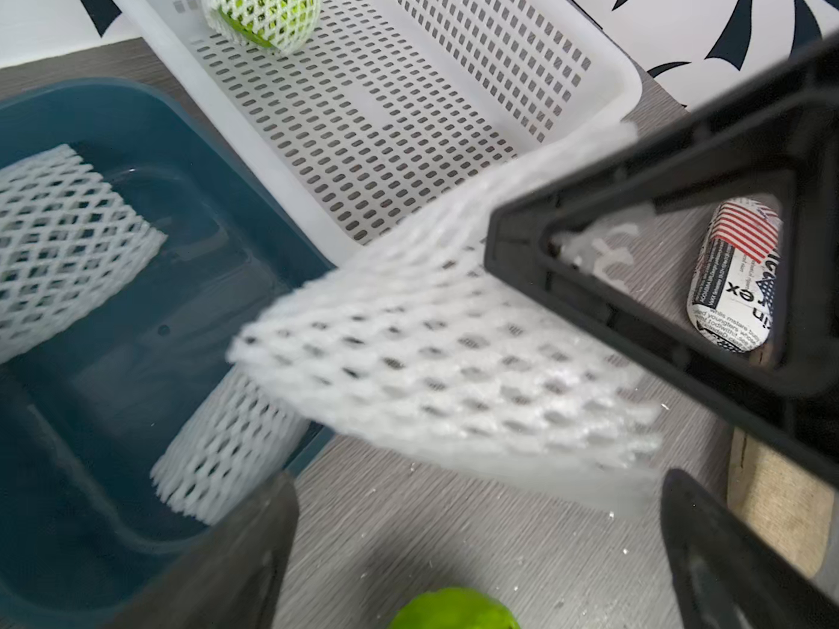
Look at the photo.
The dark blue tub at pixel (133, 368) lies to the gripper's left.
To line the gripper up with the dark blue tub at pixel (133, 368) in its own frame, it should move 19.1 cm to the left and 6.3 cm down.
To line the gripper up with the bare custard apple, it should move 0.7 cm to the left and 12.3 cm down.
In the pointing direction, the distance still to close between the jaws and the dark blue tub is 11.7 cm.
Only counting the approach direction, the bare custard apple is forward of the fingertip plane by 3.2 cm.
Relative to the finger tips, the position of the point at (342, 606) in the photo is lower.
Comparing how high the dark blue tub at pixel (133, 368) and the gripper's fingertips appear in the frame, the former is higher.
